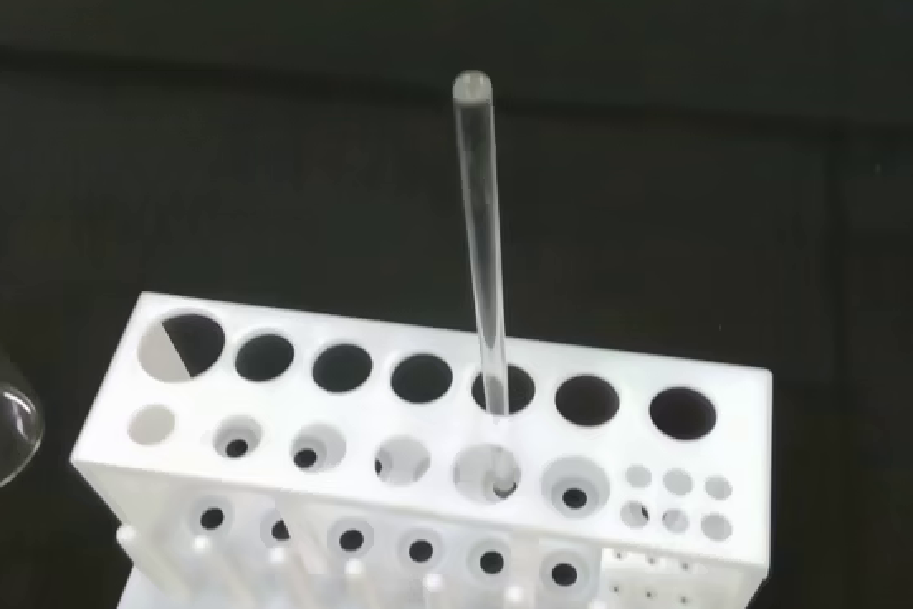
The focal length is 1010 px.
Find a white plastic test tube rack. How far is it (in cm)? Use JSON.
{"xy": [295, 467], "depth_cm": 33.1}
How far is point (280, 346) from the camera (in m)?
0.365
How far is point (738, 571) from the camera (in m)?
0.311
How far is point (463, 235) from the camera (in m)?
0.493
